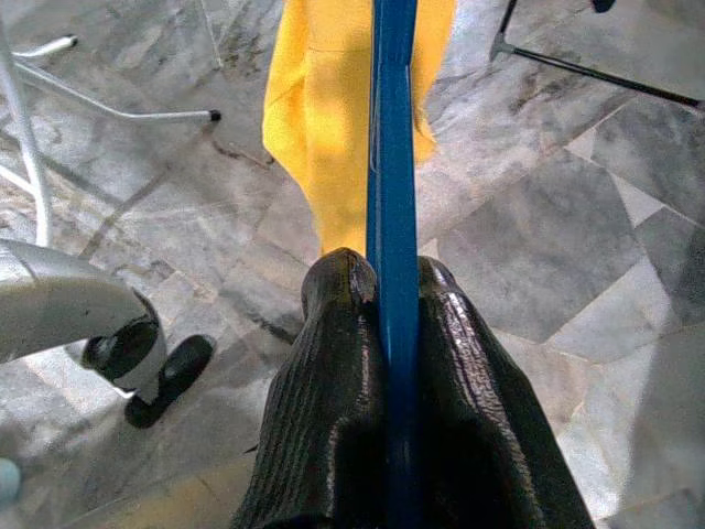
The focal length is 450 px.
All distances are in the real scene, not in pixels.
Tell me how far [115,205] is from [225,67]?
430mm

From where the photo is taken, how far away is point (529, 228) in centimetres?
92.4

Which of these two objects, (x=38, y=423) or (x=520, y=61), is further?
(x=520, y=61)

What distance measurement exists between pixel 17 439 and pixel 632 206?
1266 millimetres

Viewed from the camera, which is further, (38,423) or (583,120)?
(583,120)

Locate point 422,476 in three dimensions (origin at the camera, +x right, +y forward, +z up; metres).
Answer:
(0.010, 0.063, -0.030)

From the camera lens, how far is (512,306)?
0.859 m

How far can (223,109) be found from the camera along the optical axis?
3.373 feet

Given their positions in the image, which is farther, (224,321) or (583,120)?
(583,120)

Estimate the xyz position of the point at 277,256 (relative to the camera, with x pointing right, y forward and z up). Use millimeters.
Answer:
(-152, 890, 13)

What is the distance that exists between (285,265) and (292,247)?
0.040 m

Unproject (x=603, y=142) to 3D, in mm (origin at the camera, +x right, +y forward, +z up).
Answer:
(572, 1006, 275)

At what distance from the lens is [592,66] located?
1.088m

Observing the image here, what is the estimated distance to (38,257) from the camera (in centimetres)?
35.5

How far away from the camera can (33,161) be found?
29.80 inches

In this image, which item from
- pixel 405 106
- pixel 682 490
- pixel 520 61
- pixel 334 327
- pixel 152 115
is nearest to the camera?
pixel 334 327

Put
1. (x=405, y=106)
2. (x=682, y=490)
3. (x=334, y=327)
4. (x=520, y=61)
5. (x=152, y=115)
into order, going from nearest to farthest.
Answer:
1. (x=334, y=327)
2. (x=405, y=106)
3. (x=682, y=490)
4. (x=152, y=115)
5. (x=520, y=61)

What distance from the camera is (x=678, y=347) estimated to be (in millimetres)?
830

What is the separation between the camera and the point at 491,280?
879mm

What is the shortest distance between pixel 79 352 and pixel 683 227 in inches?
43.25

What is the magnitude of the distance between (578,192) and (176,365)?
0.884m

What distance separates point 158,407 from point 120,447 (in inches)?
3.73

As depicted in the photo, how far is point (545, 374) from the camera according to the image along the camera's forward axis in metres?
0.809
